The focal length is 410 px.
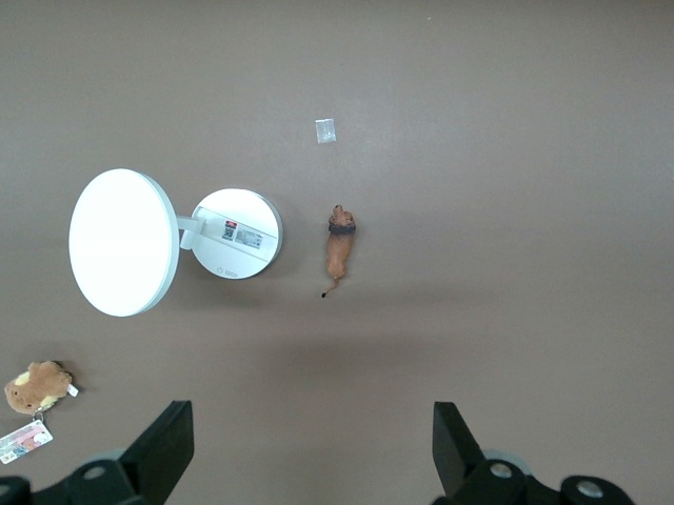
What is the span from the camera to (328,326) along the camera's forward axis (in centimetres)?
57.2

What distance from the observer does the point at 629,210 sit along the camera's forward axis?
1.778 ft

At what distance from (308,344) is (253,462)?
0.201 meters

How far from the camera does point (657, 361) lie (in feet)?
1.859

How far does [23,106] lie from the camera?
1.784 feet

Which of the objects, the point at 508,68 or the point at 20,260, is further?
the point at 20,260

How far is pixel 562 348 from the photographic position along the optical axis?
568 millimetres

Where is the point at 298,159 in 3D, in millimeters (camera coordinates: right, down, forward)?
(-56, -130, 545)

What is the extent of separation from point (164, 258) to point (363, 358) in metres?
0.348

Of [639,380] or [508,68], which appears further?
[639,380]

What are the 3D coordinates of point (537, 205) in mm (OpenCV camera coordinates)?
(264, -69, 544)

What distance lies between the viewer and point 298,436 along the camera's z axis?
0.594 meters

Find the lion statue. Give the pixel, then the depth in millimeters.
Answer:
(338, 247), 504 millimeters

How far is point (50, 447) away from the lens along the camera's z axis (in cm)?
60.6

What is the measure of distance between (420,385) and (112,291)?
1.381 feet

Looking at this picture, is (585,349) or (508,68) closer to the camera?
(508,68)

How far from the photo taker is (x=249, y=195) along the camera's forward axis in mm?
518

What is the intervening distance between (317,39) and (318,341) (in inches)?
15.88
